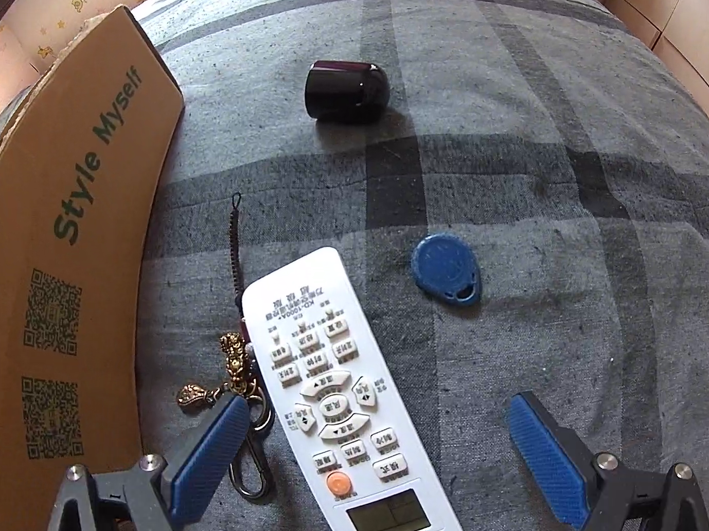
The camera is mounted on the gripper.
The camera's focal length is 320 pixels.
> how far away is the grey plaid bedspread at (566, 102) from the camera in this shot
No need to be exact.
16 centimeters
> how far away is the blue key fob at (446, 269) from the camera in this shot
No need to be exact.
13 centimeters
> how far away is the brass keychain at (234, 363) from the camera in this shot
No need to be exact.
13 centimeters
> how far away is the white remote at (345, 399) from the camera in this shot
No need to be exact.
11 centimeters
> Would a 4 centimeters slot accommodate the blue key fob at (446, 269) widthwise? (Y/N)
Y
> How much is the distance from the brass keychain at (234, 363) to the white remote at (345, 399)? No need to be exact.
6 centimeters
